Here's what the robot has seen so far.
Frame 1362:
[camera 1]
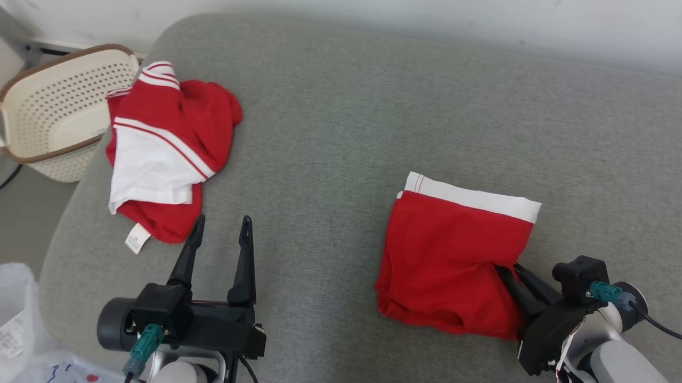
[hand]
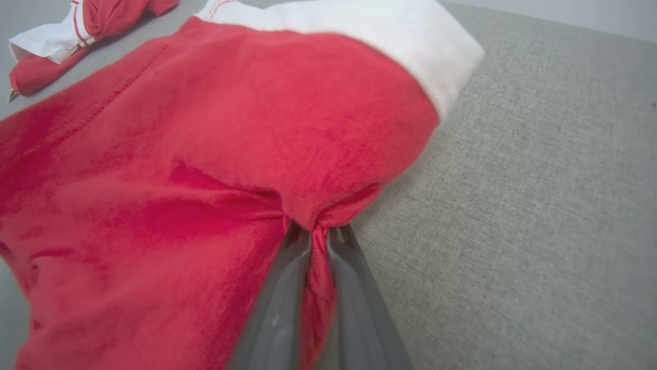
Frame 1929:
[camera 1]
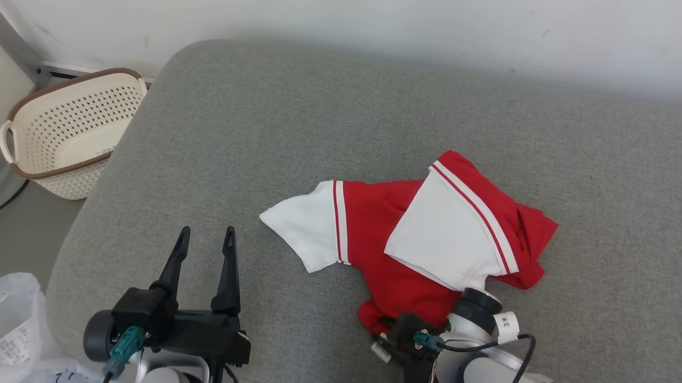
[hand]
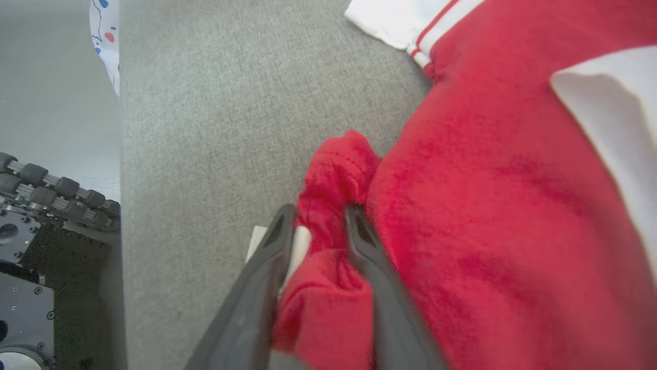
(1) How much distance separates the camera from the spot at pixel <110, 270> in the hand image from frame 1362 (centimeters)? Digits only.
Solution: 10.6
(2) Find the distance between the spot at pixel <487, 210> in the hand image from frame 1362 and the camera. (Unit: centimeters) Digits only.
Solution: 10.2
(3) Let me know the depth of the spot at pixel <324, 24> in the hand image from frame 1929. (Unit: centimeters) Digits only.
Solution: 15.4
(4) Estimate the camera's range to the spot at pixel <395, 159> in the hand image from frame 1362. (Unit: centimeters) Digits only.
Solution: 9.3
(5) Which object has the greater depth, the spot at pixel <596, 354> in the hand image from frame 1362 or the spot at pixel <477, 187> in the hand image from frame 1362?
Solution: spot at pixel <477, 187> in the hand image from frame 1362
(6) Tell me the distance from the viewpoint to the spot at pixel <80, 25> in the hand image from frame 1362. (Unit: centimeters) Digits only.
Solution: 25.5
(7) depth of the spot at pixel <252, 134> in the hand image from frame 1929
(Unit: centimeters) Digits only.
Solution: 13.5
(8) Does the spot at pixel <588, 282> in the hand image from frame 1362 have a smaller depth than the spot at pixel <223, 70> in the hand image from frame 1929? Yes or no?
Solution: yes
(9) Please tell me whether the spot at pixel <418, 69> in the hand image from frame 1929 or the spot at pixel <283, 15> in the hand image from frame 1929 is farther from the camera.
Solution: spot at pixel <283, 15> in the hand image from frame 1929
